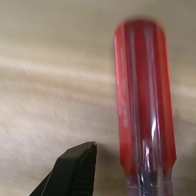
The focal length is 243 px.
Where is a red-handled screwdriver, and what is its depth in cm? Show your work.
Pixel: (144, 119)
Edge pixels: (120, 147), (174, 144)
Size in pixels = sqrt((174 - 120)^2 + (147 - 144)^2) = 54 px
Actual size ≈ 2.2 cm
Distance = focal length * actual size / size in pixels = 243 * 2.2 / 54 = 9.9 cm
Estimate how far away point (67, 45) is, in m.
0.12
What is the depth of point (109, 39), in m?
0.12
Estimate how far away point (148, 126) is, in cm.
9.6
